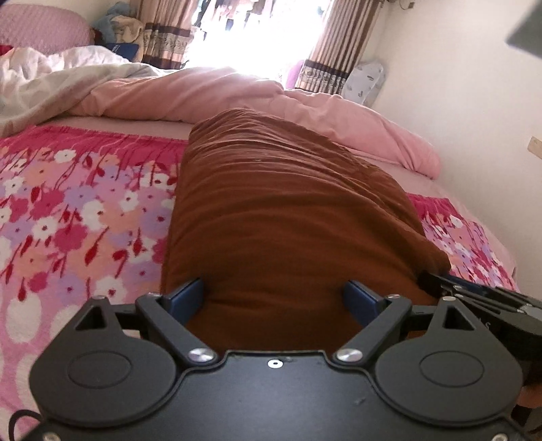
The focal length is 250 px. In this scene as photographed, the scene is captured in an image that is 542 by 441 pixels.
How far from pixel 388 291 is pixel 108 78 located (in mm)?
829

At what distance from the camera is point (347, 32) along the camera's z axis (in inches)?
75.92

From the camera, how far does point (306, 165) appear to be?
0.697 ft

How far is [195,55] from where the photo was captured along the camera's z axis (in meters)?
2.222

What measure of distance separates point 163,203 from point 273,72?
2.839m

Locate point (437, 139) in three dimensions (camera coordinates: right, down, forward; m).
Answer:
(1.146, -0.605, 1.483)

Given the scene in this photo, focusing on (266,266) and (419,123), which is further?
(419,123)

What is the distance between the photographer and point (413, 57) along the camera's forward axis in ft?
5.492

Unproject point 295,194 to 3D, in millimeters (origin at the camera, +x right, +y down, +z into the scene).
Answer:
(12, -21, 181)

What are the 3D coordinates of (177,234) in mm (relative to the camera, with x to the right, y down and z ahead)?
(-71, 8, 168)

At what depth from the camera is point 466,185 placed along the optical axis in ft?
4.069

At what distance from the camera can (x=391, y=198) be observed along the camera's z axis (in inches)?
9.50

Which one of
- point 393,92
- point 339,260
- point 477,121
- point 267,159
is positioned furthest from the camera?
point 393,92

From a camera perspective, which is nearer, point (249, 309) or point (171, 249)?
point (249, 309)

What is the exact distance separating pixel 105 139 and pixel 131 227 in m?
0.275

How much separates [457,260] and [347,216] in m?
0.402

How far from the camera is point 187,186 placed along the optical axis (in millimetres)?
206

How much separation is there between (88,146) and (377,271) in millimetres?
484

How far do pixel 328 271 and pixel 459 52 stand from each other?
214.4 centimetres

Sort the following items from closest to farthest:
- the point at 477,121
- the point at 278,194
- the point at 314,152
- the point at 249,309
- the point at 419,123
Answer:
the point at 249,309 → the point at 278,194 → the point at 314,152 → the point at 477,121 → the point at 419,123

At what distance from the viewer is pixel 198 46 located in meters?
2.224

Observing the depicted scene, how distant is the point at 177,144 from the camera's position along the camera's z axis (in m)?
0.458

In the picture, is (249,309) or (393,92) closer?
(249,309)
